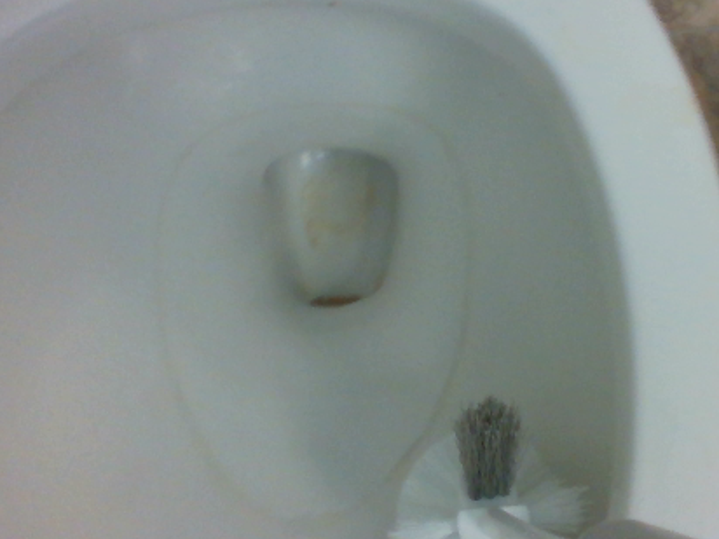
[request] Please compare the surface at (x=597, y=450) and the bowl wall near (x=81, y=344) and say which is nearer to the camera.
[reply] surface at (x=597, y=450)
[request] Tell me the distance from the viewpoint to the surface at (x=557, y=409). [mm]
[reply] 446
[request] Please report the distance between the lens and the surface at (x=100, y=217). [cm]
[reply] 52.5
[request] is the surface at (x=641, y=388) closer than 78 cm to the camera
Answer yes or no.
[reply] Yes.
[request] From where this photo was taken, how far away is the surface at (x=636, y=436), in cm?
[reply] 36.7
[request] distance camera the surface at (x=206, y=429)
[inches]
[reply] 21.6
